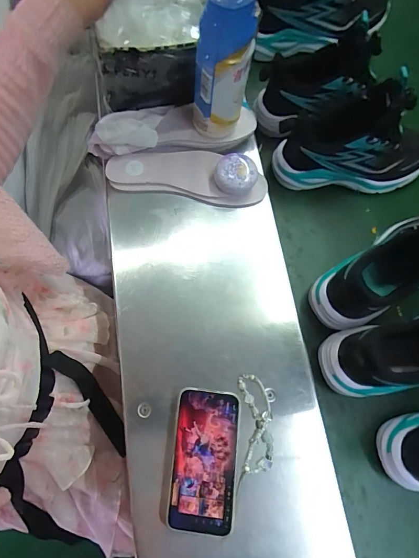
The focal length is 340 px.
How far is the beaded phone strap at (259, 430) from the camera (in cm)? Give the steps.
Edges: (238, 378), (236, 497)
Physical size parallel to the image plane ≈ 14.3 cm
Size in pixels = √((238 - 236)² + (497 - 378)²) = 119 px
Depth = focal length × physical size / size in pixels = 340 × 14.3 / 119 = 40.9 cm
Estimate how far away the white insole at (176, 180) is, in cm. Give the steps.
Edges: (105, 164), (267, 189)
Physical size parallel to the image plane ≈ 24.1 cm
Size in pixels = √((267 - 105)² + (189 - 164)²) = 164 px
Depth = focal length × physical size / size in pixels = 340 × 24.1 / 164 = 50.0 cm
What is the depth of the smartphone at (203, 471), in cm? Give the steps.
Edges: (211, 391), (198, 533)
Physical size parallel to the image plane ≈ 16.5 cm
Size in pixels = √((211 - 198)² + (533 - 391)²) = 143 px
Depth = focal length × physical size / size in pixels = 340 × 16.5 / 143 = 39.2 cm
